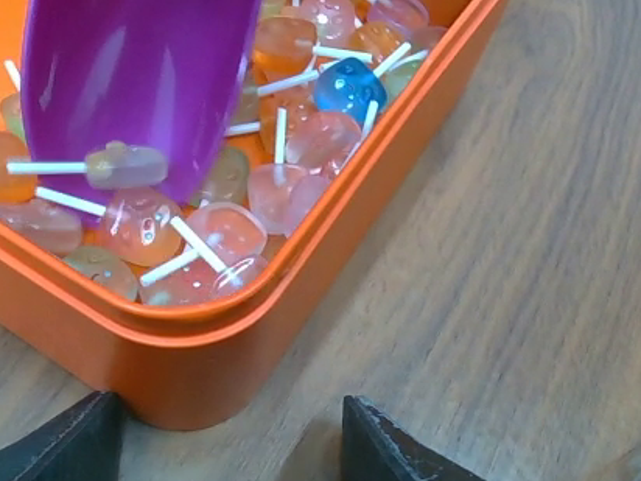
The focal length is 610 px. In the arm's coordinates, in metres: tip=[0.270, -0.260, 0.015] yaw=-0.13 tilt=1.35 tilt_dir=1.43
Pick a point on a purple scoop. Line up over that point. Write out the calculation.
Purple scoop: pixel (136, 39)
Spot straight below the gripper: (231, 410)
Gap right in the image ~ -0.028 m
Gap up in the image ~ 0.087 m
Image right, in the arm's axes = (cos(yaw), sin(yaw)) = (cos(-0.13), sin(-0.13)) = (0.992, -0.130)
Image up, in the arm's axes = (-sin(yaw), cos(yaw)) = (0.130, 0.992)
Move = gap right * image right + gap up * image up = -0.028 * (0.992, -0.130) + 0.087 * (0.130, 0.992) = (-0.016, 0.090) m
New position = tip + move = (0.270, -0.260) + (-0.016, 0.090) = (0.254, -0.170) m
Length of the move = sqrt((-0.016)**2 + 0.090**2) = 0.091 m
Lined up to begin with (within 0.02 m)? 0.091 >= 0.02, so no
